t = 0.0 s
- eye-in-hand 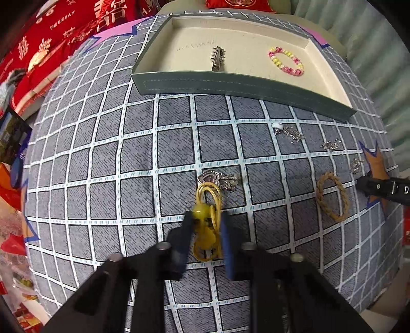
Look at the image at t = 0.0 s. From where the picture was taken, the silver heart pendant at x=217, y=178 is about 13 centimeters away.
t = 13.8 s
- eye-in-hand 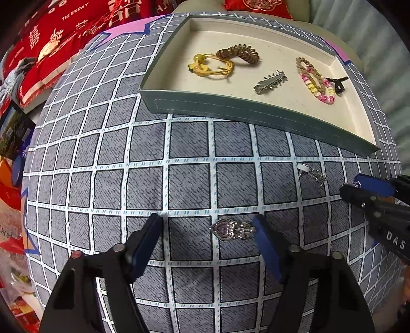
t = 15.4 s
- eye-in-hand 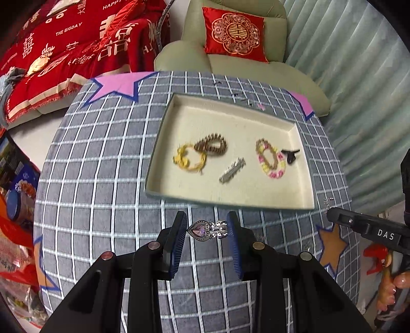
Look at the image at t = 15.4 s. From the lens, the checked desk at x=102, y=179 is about 22 centimeters away.
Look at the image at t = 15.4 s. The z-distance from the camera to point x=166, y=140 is 26 centimeters.
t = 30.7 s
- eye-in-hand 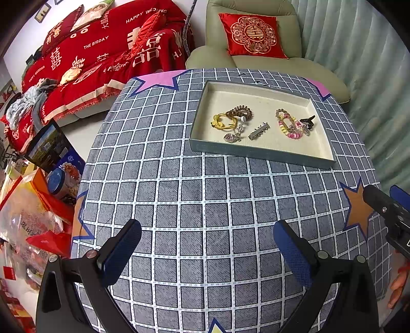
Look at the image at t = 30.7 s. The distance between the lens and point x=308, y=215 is 22 centimeters.
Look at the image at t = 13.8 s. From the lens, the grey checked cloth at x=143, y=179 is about 11 centimeters away.
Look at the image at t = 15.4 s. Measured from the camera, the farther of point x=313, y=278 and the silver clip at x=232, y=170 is the silver clip at x=232, y=170.
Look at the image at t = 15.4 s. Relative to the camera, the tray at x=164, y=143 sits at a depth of 26 centimeters.
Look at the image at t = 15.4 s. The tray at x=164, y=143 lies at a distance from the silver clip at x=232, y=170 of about 12 centimeters.
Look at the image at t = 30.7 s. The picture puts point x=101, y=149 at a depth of 30 centimeters.
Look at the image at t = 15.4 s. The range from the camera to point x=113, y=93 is 30 centimeters.
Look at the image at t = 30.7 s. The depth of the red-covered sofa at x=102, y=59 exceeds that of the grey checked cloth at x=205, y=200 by 67 centimeters.
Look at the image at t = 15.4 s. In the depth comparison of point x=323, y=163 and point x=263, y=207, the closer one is point x=263, y=207.
